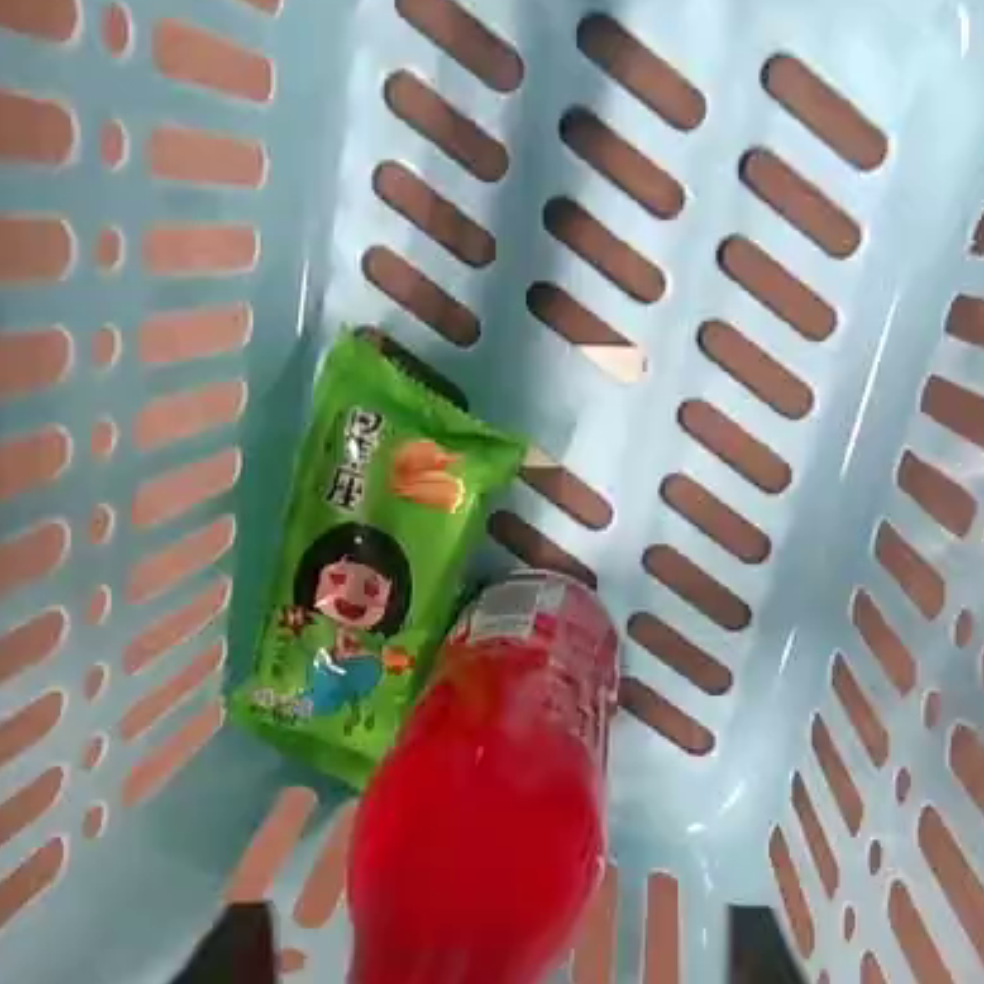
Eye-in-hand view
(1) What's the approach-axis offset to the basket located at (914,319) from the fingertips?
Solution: 11.4 cm
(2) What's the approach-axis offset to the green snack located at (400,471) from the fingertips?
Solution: 10.9 cm
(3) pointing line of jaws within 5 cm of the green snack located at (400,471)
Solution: No
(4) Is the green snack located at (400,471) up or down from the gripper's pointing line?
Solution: Up
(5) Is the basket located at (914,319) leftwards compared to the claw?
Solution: No
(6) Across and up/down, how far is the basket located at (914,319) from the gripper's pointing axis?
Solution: Right by 10.1 cm, up by 11.3 cm
